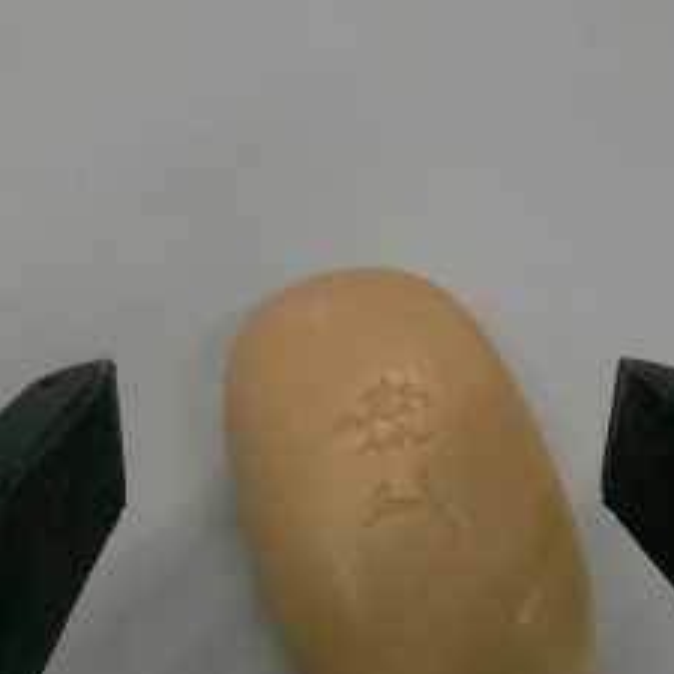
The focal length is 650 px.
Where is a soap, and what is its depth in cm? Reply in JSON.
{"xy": [414, 534], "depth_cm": 10.6}
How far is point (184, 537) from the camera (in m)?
0.132
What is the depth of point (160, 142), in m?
0.177
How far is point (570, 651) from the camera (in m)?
0.104
